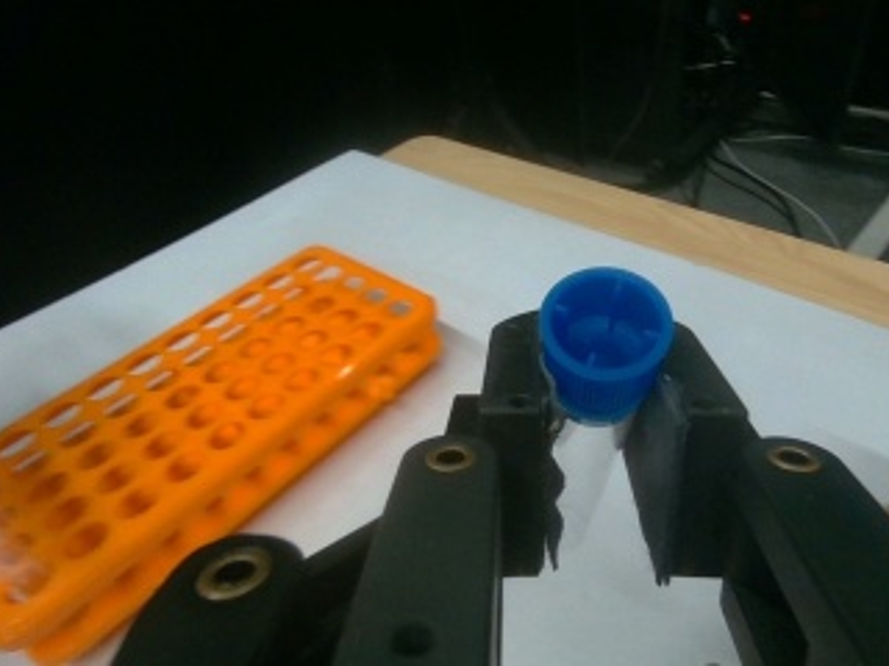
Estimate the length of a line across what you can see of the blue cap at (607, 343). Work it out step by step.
True size ≈ 2.2 cm
Endpoints: (607, 267), (607, 420)
Size in the image = 420 - 267 = 153 px
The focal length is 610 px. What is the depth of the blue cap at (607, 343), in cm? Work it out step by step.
Distance from the camera = focal length × true size / size in the image = 610 × 2.2 / 153 = 8.8 cm
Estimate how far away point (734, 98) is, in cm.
186.6
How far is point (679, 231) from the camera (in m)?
0.501
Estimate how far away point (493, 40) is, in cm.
151.4
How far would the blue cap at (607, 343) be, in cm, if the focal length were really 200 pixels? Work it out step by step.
Distance from the camera = focal length × true size / size in the image = 200 × 2.2 / 153 = 2.9 cm
